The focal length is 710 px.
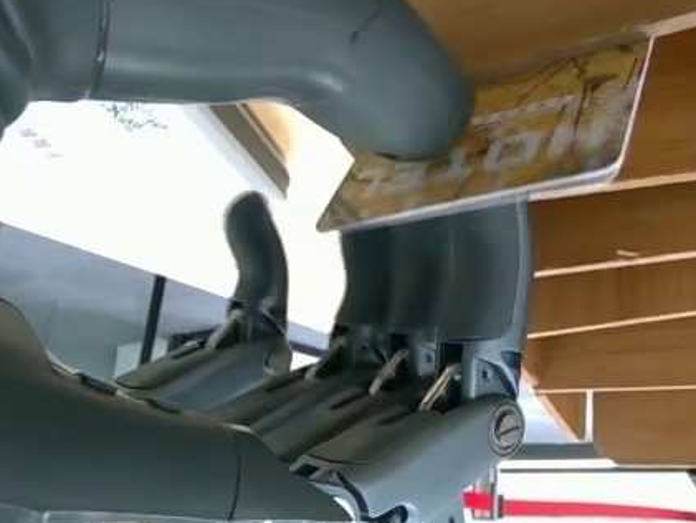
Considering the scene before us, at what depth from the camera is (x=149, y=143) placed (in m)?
0.285

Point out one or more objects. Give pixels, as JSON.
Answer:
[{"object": "gold room key card", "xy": [505, 139]}]

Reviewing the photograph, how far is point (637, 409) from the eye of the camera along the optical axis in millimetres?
207

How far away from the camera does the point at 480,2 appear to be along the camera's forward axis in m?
0.134

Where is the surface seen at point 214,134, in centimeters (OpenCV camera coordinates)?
(-4.9, -4.8, 28.1)

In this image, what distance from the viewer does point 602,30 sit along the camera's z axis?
0.113 meters

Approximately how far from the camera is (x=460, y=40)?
134mm

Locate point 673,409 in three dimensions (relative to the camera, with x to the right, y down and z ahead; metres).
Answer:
(0.097, 0.044, 0.200)

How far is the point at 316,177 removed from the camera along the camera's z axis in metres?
0.360

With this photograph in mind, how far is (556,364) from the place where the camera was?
0.203 metres

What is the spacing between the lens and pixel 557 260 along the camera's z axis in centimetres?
16.0
